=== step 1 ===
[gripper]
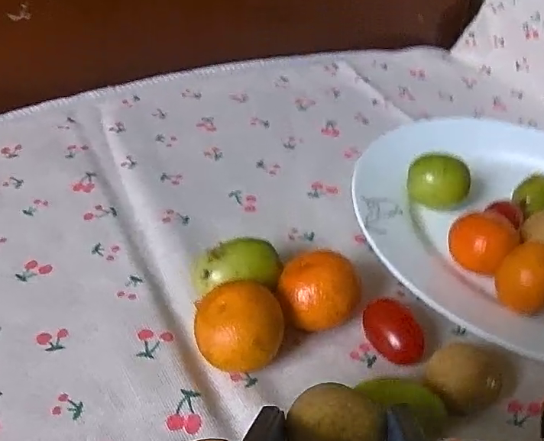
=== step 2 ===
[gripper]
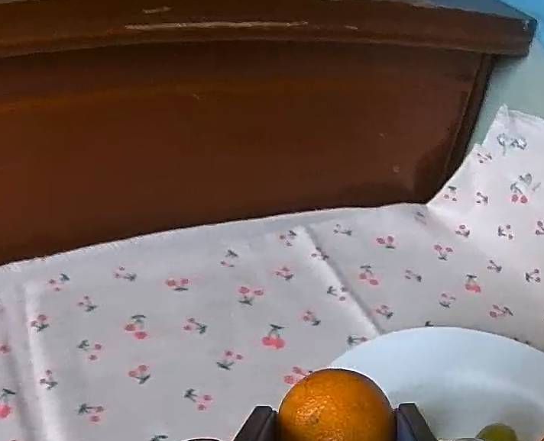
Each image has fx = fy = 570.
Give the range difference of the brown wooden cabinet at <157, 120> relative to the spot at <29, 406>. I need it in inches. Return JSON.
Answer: {"estimate_in": 3}
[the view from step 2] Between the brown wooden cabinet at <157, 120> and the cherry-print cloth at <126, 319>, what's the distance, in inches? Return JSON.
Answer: {"estimate_in": 4}
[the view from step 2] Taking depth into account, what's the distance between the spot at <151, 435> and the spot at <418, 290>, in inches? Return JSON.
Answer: {"estimate_in": 8}
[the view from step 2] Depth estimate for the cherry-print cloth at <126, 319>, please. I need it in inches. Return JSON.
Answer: {"estimate_in": 12}
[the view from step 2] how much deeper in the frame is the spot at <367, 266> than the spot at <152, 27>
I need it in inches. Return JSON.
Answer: {"estimate_in": 4}
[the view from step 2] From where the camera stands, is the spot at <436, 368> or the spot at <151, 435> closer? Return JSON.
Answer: {"estimate": "spot at <151, 435>"}
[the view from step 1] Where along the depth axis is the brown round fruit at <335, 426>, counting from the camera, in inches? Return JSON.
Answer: {"estimate_in": 5}
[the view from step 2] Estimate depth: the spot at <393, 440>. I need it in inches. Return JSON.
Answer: {"estimate_in": 5}
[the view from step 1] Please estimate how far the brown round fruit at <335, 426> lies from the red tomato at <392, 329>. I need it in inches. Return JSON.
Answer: {"estimate_in": 3}
